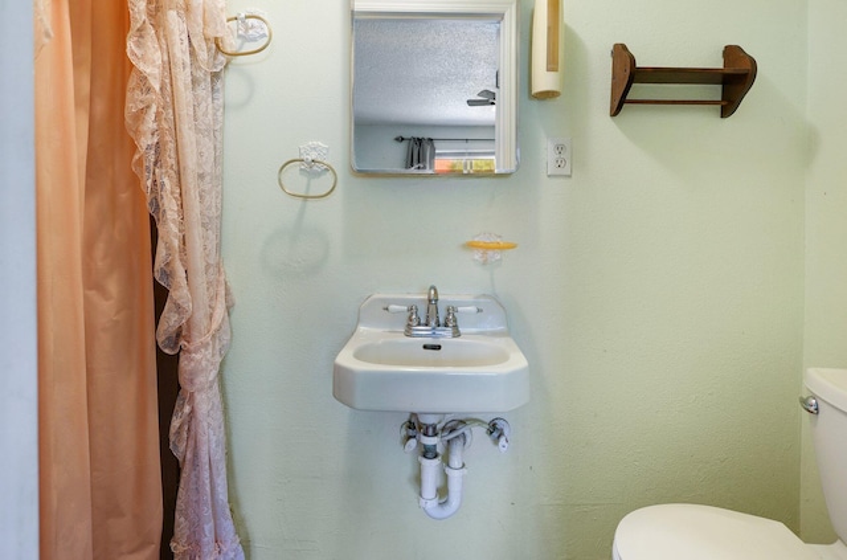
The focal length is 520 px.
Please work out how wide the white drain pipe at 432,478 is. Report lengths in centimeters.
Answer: 11 cm
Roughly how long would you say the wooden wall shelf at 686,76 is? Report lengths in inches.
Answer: 16 in
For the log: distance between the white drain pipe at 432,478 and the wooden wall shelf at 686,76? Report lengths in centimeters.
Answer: 135 cm
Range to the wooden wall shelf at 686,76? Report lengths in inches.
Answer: 59 in
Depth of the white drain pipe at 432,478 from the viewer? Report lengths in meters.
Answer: 1.46 m
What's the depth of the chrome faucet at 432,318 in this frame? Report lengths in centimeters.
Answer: 149 cm
